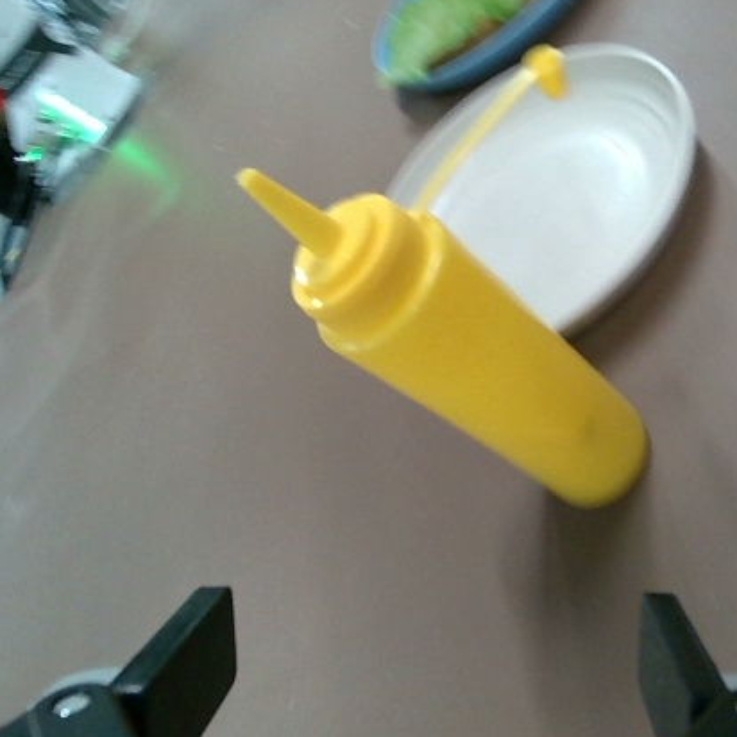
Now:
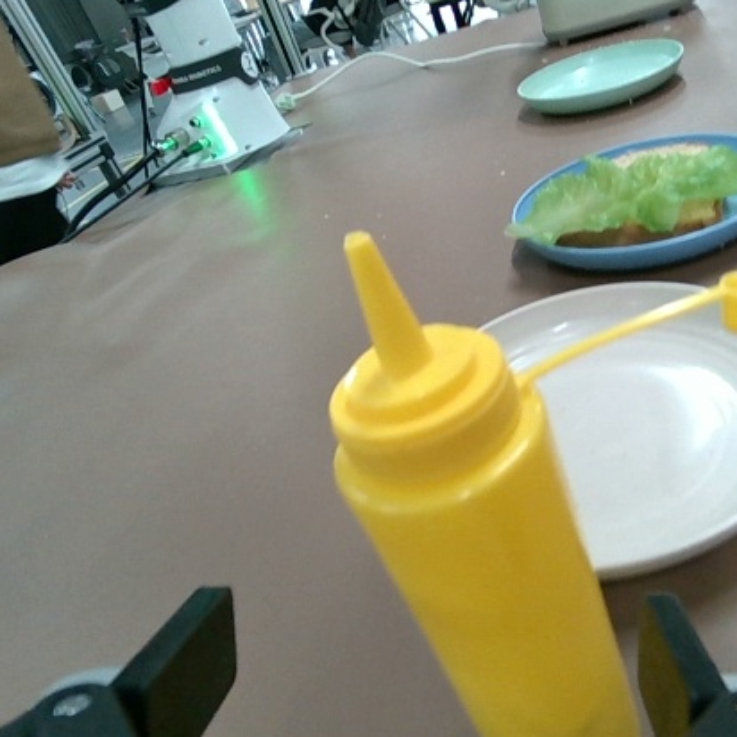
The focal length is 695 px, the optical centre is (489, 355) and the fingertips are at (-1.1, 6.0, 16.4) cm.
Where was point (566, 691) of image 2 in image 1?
[562, 408]
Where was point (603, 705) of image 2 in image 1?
[597, 406]
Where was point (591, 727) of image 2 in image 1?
[592, 423]
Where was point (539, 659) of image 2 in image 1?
[529, 395]
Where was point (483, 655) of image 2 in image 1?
[490, 411]
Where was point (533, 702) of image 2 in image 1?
[547, 428]
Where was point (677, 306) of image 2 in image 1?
[513, 96]
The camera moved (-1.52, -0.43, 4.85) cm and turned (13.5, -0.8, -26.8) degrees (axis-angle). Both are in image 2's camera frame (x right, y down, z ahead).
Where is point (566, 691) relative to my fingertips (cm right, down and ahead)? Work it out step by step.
Match in image 1: (562, 408)
Lens distortion: small
With the camera's turn undone = (562, 408) rotated by (-13.5, 0.8, 26.8) degrees = (503, 605)
Shift in y = 605 - 691 = -86 px
Pixels from centre = 605 - 355 = 250 px
Depth = (focal length * move down - pixels from centre * move ahead) / shift = (695 * (-0.43) - 250 * 4.85) / (-86) = (-298.85 - 1212.5) / (-86) = -1511.35 / (-86) = 17.6 cm
Right of the camera = (x - centre x) * depth / focal length = (566 - 489) * 17.6 / 695 = 1.9 cm
Down from the camera = (y - centre y) * depth / focal length = (691 - 355) * 17.6 / 695 = 8.5 cm
Offset = (right, down, depth) - fingertips = (1.9, 8.5, 17.6) - (-1.1, 6.0, 16.4) = (3.0, 2.5, 1.2) cm
Between the fingers? no
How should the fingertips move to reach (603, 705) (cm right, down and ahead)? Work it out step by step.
Match in image 1: (597, 406)
Lens distortion: small
With the camera's turn undone = (597, 406) rotated by (-13.5, 0.8, 26.8) degrees = (537, 620)
Shift in y = 620 - 705 = -85 px
Pixels from centre = 620 - 355 = 265 px
Depth = (focal length * move down - pixels from centre * move ahead) / shift = (695 * (-0.43) - 265 * 4.85) / (-85) = (-298.85 - 1285.25) / (-85) = -1584.1 / (-85) = 18.6 cm
Right of the camera = (x - centre x) * depth / focal length = (603 - 489) * 18.6 / 695 = 3.1 cm
Down from the camera = (y - centre y) * depth / focal length = (705 - 355) * 18.6 / 695 = 9.4 cm
Offset = (right, down, depth) - fingertips = (3.1, 9.4, 18.6) - (-1.1, 6.0, 16.4) = (4.2, 3.4, 2.2) cm
Between the fingers? no
